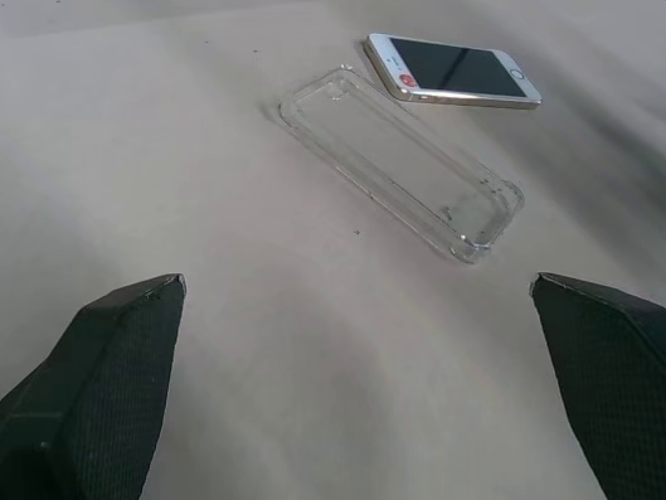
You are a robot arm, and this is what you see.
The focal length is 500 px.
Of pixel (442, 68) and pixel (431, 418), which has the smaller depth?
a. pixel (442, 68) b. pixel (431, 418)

b

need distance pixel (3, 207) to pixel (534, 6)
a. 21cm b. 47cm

b

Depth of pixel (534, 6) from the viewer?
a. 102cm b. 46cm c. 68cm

b

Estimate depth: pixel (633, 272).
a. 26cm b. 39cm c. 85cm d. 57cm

a

